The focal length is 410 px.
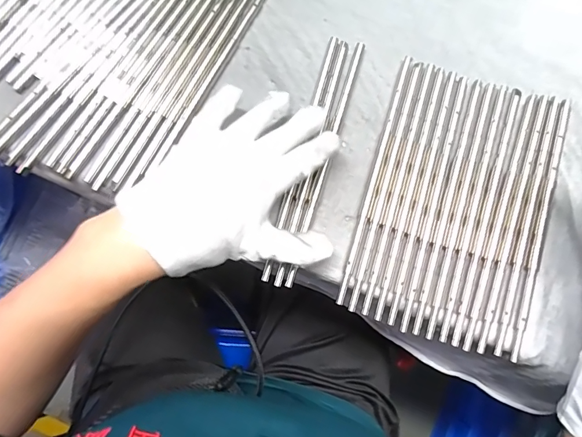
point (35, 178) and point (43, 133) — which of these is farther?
point (35, 178)

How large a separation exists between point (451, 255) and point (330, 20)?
0.742 ft

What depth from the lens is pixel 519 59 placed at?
335 millimetres

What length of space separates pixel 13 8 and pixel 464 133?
1.310 ft

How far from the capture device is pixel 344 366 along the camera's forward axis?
0.440 m

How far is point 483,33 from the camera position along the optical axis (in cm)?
34.4

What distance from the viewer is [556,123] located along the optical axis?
315 millimetres

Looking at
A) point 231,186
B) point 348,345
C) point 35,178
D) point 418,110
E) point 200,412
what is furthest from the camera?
point 35,178

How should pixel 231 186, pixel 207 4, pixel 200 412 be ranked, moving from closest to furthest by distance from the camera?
1. pixel 200 412
2. pixel 231 186
3. pixel 207 4

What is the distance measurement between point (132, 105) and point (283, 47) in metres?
0.137

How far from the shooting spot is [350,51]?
13.64 inches

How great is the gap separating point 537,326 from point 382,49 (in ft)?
0.834

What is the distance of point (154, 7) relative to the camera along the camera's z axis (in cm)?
36.7

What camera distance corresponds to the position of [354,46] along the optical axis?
1.139ft

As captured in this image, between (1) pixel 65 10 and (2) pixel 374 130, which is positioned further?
(1) pixel 65 10

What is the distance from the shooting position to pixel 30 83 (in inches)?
14.28

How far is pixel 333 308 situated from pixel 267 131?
23.5 cm

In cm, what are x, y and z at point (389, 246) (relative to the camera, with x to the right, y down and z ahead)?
(7.6, 2.2, 30.8)

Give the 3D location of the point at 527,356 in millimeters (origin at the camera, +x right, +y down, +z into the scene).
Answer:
(175, 102, 288)

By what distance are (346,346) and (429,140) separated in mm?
246

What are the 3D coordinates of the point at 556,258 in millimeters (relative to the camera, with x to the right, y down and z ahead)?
(202, 31, 295)

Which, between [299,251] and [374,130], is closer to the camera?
[299,251]

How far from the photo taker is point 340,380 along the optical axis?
1.438 ft
